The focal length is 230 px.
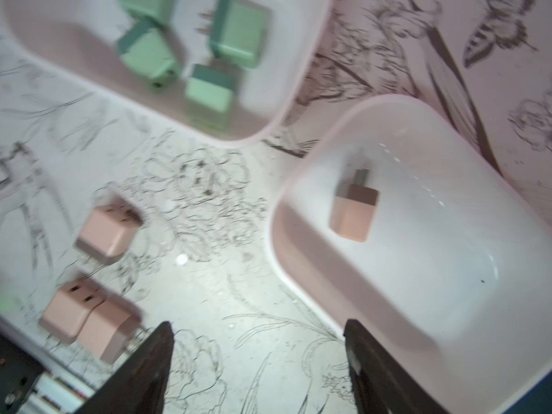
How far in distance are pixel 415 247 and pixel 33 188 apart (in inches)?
16.35

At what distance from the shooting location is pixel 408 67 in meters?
0.237

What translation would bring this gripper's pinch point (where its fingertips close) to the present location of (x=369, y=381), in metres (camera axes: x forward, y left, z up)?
(-0.013, -0.038, -0.006)

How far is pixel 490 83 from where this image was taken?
24.2cm

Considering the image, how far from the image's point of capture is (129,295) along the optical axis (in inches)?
9.90

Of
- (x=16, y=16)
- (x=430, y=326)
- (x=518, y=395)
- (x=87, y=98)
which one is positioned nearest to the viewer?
(x=16, y=16)

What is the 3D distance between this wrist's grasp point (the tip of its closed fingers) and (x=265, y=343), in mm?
189

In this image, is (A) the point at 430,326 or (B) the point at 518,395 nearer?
(B) the point at 518,395

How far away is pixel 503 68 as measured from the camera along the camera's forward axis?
241 millimetres

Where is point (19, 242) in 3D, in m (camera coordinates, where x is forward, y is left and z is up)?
(0.241, 0.289, -0.038)

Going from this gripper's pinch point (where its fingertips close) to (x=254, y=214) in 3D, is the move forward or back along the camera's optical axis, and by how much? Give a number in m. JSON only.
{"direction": "forward", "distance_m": 0.151}

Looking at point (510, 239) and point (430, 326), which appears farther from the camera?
point (430, 326)

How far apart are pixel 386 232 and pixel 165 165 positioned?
0.792 feet

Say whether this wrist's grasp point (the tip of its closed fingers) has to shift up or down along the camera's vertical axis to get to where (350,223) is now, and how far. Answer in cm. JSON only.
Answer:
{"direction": "up", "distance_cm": 3.6}

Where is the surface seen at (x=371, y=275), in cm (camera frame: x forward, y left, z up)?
(25.5, -10.0, -6.7)

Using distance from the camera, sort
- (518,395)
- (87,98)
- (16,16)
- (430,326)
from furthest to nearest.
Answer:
(430,326) → (87,98) → (518,395) → (16,16)

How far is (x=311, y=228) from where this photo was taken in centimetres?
24.8

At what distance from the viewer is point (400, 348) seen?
0.863ft

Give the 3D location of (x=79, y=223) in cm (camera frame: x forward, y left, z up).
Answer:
(24.2, 21.8, -1.6)

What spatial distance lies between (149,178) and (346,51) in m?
0.235

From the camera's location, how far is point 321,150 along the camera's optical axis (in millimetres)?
177

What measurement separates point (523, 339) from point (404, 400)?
237mm

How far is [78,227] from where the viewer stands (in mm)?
242

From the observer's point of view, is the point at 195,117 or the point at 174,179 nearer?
the point at 195,117

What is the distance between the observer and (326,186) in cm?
24.4

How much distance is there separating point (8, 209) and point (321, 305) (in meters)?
0.345

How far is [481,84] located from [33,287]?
0.517 metres
